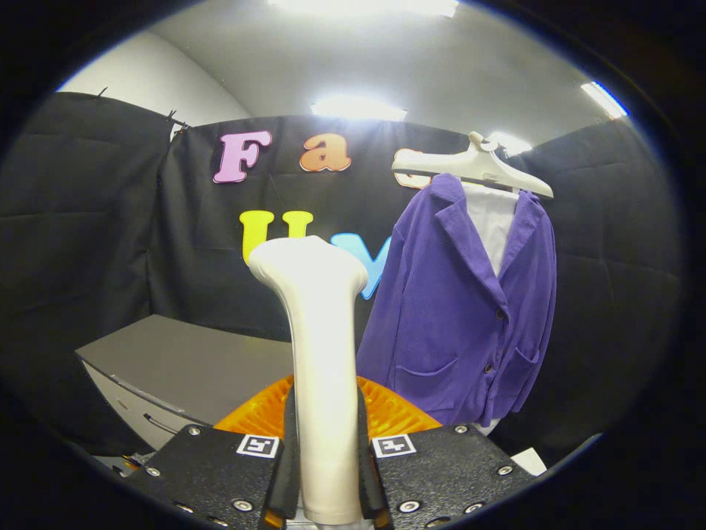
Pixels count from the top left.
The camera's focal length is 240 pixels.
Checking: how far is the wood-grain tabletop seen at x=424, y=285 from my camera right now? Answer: There isn't a wood-grain tabletop in this view.
